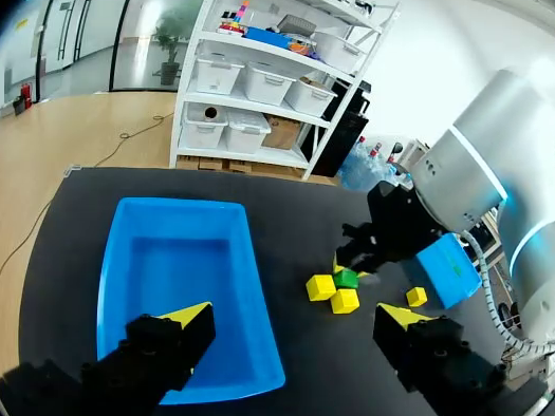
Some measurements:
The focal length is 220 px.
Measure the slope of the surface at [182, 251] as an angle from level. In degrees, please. 1°.
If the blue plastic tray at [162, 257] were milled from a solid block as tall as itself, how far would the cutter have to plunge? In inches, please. 3 inches.
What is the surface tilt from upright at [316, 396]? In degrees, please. 90°.
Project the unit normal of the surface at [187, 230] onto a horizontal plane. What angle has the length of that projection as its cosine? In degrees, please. 2°.
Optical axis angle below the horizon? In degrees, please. 40°.
